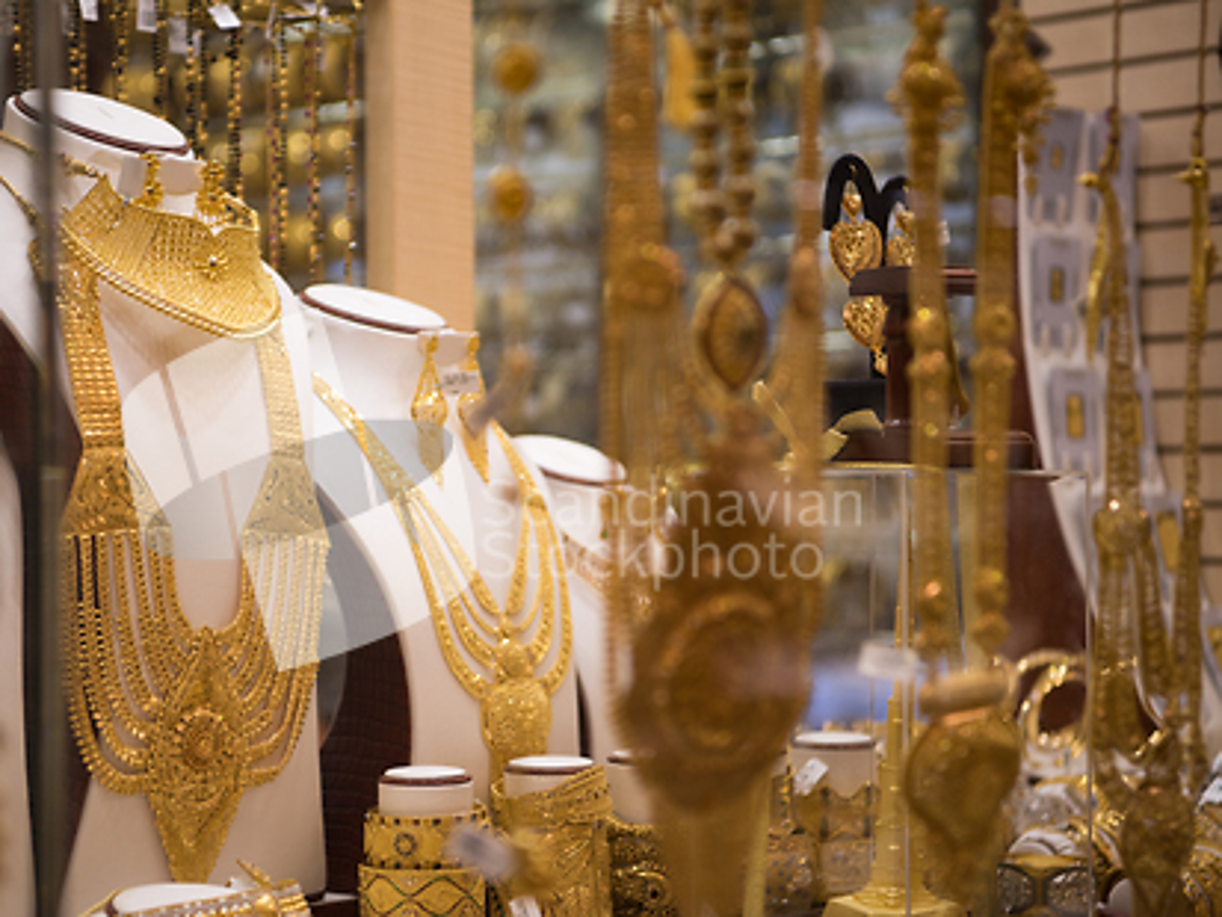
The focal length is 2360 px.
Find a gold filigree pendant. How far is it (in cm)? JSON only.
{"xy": [196, 764], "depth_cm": 114.7}
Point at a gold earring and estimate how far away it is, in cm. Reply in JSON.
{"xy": [853, 261], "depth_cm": 114.9}
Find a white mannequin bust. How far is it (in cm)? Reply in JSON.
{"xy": [164, 442], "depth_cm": 116.0}
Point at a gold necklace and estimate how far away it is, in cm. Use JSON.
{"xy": [125, 548], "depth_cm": 113.2}
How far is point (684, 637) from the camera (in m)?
0.827
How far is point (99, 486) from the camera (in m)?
1.128
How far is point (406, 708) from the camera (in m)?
1.234
